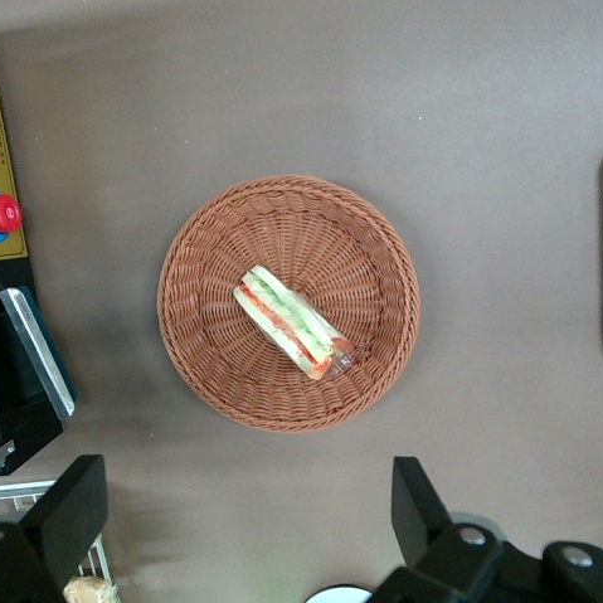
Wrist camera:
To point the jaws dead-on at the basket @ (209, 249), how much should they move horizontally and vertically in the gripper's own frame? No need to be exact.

Translate 8 cm left and 5 cm up.

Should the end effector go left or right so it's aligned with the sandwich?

Easy: right.

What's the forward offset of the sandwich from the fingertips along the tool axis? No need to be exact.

34 cm in the pointing direction.

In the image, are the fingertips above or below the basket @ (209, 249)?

The fingertips appear below the basket @ (209, 249) in the image.

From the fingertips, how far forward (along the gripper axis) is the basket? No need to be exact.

Around 42 cm to go.

